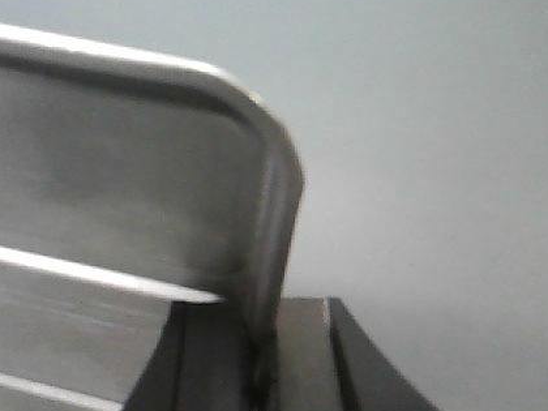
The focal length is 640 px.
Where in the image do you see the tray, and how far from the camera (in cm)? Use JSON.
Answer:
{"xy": [29, 192], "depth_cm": 11.5}

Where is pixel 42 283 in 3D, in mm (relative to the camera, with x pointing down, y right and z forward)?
(15, -45, 125)

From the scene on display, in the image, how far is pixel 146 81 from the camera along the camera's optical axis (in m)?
0.096

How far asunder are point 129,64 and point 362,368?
0.185ft

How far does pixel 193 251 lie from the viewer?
4.49 inches

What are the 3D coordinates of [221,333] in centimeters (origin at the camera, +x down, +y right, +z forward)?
(2.0, -0.8, 10.3)

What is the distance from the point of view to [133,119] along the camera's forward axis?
0.335 ft

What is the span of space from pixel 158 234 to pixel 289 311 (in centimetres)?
2.7

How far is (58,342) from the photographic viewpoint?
0.439ft

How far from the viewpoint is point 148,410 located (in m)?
0.085

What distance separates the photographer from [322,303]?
0.114 metres

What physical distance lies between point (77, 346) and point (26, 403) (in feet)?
0.085

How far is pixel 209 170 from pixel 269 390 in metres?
0.036

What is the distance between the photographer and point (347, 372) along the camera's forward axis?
0.308ft

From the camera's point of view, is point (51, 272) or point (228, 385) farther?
point (51, 272)

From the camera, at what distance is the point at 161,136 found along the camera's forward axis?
104 millimetres
